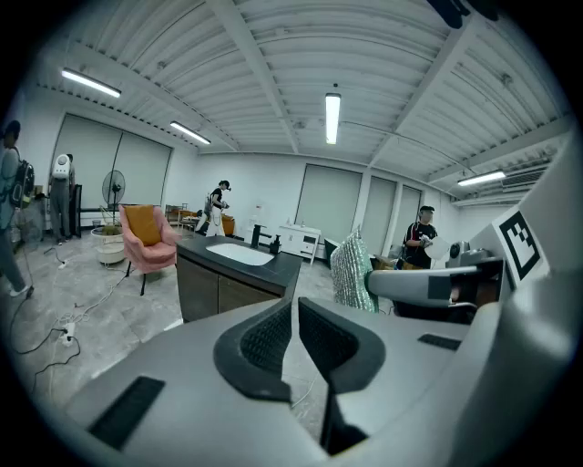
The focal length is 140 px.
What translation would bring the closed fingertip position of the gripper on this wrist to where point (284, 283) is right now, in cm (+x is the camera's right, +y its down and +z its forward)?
(-3.9, 17.7, 48.1)

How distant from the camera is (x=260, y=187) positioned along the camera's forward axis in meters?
3.69

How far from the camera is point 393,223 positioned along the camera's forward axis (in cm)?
298.4

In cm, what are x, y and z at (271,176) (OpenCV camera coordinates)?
(-57.1, -152.4, 362.7)

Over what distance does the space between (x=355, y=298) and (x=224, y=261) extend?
691mm

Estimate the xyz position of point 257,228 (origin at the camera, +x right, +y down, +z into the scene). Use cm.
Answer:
(-26.2, -2.4, 103.1)

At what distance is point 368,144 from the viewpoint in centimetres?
236.0

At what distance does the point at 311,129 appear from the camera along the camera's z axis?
236.6cm

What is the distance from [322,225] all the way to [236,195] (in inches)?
103.27

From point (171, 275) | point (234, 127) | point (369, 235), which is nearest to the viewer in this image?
point (171, 275)

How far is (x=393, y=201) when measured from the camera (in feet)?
10.10

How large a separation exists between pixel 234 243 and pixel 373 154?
3332mm

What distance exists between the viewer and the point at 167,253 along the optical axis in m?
1.20

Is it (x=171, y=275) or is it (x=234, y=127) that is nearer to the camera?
(x=171, y=275)

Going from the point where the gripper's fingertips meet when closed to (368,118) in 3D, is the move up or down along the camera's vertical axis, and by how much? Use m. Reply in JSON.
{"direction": "up", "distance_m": 1.846}

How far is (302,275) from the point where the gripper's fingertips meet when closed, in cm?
245.8

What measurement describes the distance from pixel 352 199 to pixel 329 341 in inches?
145.42

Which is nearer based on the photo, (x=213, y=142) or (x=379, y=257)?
(x=379, y=257)

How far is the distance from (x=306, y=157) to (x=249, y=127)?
5.345 feet

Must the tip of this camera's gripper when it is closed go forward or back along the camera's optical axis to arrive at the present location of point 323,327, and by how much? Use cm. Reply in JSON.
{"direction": "back", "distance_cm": 3.2}

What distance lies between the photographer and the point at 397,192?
2.95 metres

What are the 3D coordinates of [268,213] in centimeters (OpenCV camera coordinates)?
(-63.8, -48.4, 369.4)

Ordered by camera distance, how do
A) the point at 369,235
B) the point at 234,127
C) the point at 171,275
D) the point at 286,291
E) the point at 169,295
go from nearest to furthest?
the point at 286,291, the point at 169,295, the point at 171,275, the point at 234,127, the point at 369,235

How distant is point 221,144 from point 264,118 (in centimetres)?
218.3

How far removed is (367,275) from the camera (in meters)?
0.12

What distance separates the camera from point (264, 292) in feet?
1.98

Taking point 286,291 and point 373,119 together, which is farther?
point 373,119
